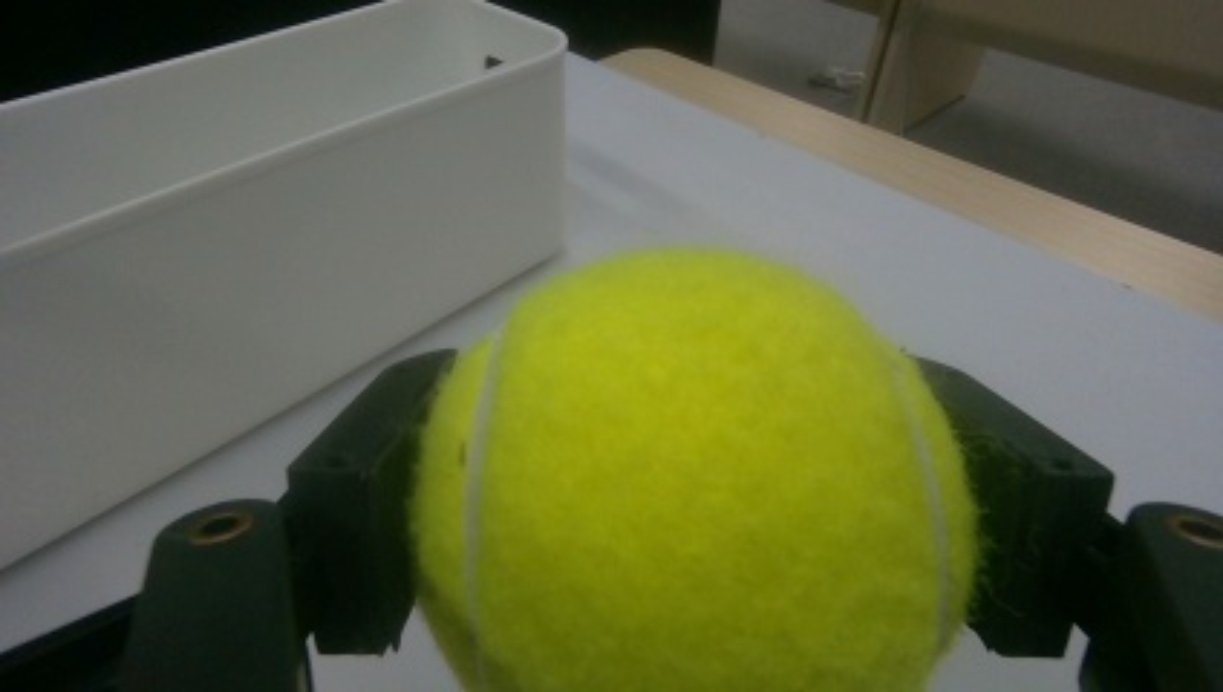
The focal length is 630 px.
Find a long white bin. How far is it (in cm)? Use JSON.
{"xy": [217, 275], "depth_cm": 18.2}
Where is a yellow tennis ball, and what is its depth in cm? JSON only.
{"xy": [693, 477], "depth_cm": 5.7}
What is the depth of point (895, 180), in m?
0.39
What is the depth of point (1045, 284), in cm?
28.2
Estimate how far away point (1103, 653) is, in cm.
6.3
